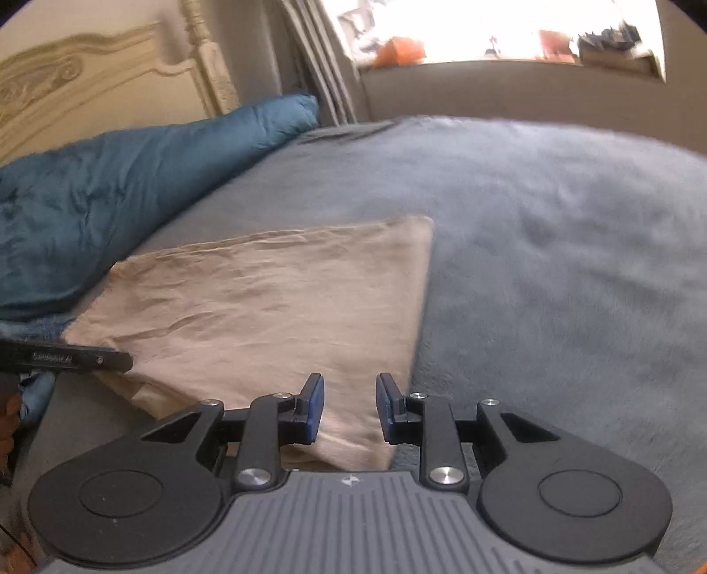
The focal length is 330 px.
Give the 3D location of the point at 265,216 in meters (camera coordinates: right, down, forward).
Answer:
(-0.121, -0.125, 0.452)

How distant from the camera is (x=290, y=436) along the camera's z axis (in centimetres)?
9.4

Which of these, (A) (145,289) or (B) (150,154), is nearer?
(A) (145,289)

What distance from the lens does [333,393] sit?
18.1 cm

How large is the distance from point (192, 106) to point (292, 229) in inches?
41.71

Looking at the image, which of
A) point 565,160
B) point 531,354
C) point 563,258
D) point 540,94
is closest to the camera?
point 531,354

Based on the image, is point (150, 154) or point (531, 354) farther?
point (150, 154)

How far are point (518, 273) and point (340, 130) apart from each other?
69.3 centimetres

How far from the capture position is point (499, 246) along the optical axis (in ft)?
0.882

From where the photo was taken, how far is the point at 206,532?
0.124 feet

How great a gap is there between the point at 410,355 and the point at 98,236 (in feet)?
1.951

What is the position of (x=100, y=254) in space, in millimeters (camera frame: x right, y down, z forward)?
(-453, -90, 473)

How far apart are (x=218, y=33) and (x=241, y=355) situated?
4.829ft

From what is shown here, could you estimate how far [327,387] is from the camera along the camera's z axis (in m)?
0.185

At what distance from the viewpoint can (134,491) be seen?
0.140ft

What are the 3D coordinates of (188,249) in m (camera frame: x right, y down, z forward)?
(-0.208, -0.070, 0.388)

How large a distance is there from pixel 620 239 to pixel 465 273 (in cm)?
17.0

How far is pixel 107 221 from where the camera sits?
48.9 centimetres

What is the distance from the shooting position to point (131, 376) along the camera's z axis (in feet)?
0.717

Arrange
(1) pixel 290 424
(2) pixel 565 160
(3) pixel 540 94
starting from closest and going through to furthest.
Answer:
(1) pixel 290 424 → (2) pixel 565 160 → (3) pixel 540 94

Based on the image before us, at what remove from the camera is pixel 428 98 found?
46.60 inches

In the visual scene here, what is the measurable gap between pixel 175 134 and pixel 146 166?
0.197 meters
